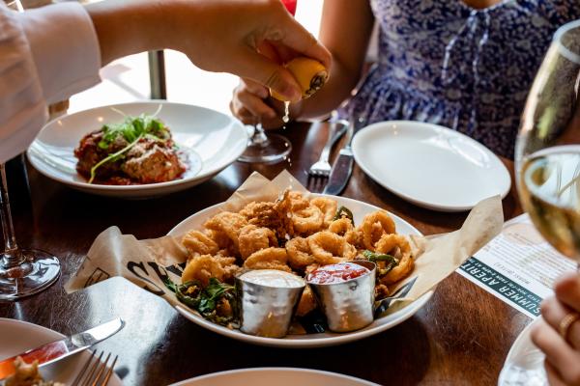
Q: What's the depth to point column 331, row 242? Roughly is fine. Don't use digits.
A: ninety centimetres
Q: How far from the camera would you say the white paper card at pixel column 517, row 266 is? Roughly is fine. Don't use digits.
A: ninety-six centimetres
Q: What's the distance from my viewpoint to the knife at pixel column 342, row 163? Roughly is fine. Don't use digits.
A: one hundred fifteen centimetres
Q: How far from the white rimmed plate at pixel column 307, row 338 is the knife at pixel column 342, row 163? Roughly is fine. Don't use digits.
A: thirty-eight centimetres
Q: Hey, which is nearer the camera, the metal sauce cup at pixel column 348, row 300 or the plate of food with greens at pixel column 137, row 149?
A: the metal sauce cup
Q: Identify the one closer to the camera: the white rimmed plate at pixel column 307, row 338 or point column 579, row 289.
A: point column 579, row 289
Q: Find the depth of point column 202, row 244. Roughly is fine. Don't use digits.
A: ninety centimetres
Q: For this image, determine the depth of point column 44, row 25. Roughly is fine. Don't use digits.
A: seventy-nine centimetres
